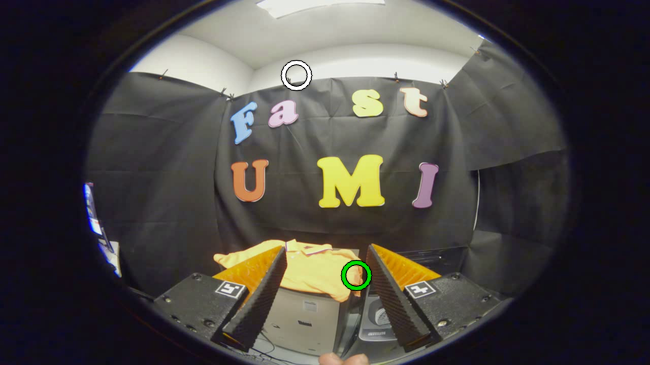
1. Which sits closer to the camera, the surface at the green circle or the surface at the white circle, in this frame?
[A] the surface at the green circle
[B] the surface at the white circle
[A]
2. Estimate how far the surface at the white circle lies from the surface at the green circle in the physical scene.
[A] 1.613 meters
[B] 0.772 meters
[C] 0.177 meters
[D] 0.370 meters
[A]
